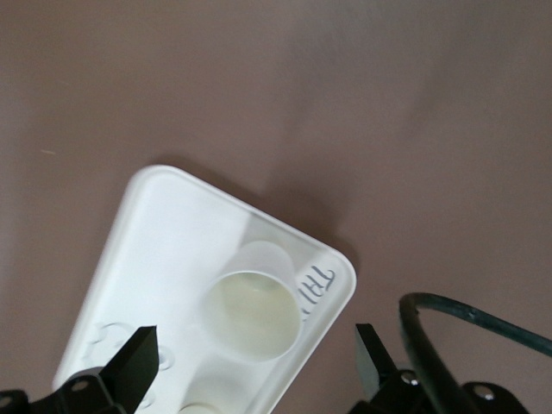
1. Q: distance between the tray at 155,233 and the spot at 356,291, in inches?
7.8
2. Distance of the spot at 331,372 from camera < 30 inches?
Yep
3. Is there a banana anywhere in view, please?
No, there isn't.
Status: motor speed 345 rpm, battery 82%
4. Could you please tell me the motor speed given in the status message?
345 rpm
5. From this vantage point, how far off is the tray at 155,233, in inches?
12.3
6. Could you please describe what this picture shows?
A white, rounded-corner tray with a white cup-like container on it rests on a brownish surface, with black gripper parts and a dark cable visible near the bottom edge.
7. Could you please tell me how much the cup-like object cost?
Sorry, the photo can't show its price.
